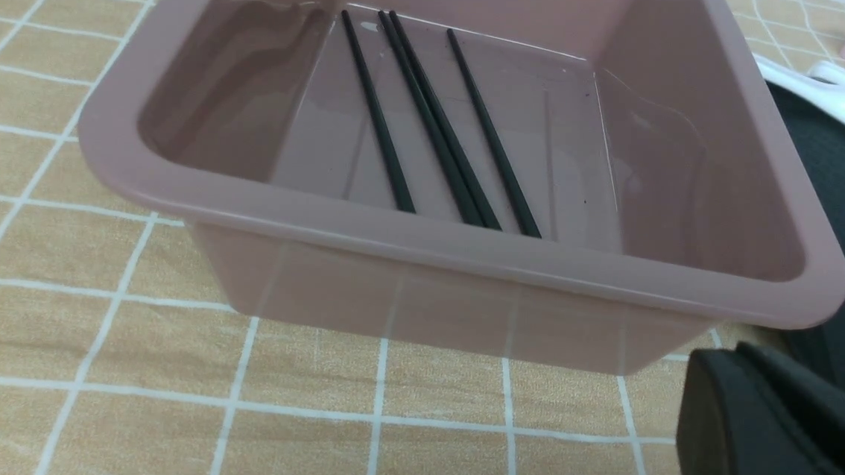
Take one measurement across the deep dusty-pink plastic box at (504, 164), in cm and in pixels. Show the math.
True span ~ 23.5 cm
Endpoints: (89, 164), (802, 164)
Span in the image = 802 - 89 = 713 px
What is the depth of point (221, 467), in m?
0.21
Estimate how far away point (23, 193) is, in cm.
27.0
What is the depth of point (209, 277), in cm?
26.3
